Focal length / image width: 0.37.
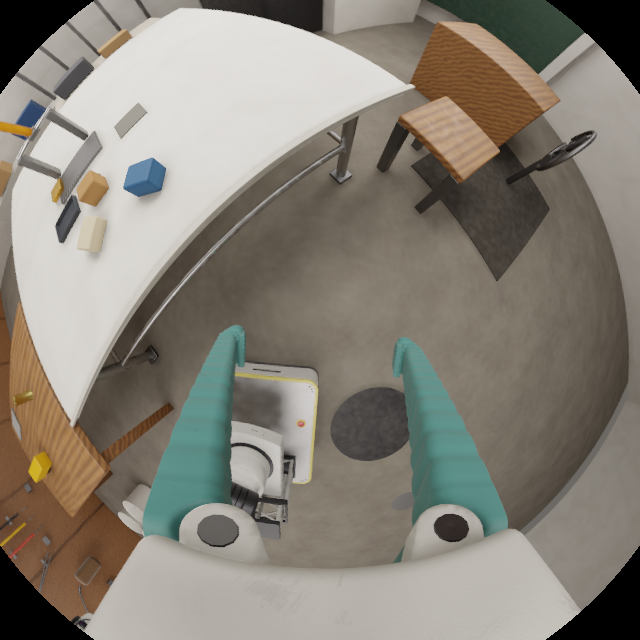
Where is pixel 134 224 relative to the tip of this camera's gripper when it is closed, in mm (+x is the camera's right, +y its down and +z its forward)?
(-541, -316, 198)

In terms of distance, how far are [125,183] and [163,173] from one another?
0.116 meters

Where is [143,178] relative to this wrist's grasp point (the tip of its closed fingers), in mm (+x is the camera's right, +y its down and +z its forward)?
(-455, -403, 109)

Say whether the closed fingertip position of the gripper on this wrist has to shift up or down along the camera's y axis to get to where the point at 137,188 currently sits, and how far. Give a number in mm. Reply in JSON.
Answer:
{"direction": "up", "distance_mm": 395}

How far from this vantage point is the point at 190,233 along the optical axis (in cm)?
49.3

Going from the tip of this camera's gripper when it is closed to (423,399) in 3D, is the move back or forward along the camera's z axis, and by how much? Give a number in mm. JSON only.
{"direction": "back", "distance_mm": 178}

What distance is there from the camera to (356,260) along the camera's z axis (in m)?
1.260

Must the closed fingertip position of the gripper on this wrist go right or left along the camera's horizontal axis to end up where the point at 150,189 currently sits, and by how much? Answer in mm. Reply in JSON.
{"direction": "left", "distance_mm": 466}

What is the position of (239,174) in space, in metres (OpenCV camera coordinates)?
(-0.202, -0.365, 0.491)

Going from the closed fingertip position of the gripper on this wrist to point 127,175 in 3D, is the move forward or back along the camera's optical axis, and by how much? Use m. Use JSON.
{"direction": "forward", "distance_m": 0.106}

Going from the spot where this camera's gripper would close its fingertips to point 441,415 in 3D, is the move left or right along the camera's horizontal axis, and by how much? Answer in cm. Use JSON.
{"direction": "right", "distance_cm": 6.0}

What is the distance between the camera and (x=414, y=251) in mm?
1255

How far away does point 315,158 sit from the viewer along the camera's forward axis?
1196 mm

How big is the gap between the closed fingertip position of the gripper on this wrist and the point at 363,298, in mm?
1021

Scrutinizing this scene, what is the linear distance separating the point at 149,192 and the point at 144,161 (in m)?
0.096

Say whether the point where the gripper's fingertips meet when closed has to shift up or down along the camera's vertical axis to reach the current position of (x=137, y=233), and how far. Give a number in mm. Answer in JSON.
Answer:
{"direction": "up", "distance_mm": 285}

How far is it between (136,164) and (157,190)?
0.358 feet

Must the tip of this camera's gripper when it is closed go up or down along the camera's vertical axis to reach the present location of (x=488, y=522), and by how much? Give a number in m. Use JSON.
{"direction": "down", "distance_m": 0.016}

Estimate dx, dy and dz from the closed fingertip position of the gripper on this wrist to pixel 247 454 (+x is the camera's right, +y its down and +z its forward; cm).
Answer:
(-25.3, 43.2, 40.5)

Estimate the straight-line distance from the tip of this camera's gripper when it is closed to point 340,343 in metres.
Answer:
1.014
